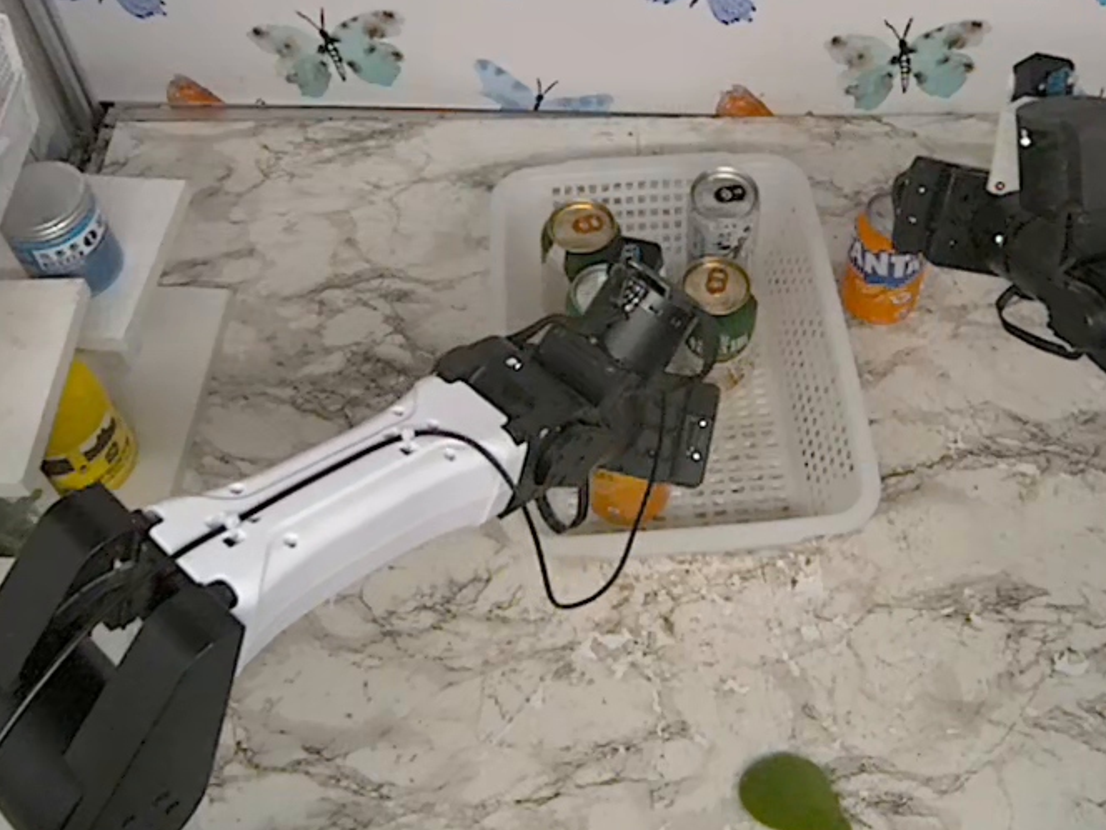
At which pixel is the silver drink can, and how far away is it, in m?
(723, 200), 0.975 m
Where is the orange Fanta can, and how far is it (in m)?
(881, 282), 1.023 m
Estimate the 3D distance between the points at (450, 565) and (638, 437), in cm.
24.5
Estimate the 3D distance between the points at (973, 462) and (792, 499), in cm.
15.2
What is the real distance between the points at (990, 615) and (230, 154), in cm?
79.0
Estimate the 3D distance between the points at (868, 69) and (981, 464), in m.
0.41
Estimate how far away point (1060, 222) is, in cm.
69.3
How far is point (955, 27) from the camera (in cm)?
117.8
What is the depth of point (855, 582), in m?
0.93
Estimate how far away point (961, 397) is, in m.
1.03
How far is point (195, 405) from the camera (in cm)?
101.2
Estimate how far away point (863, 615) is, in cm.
91.4
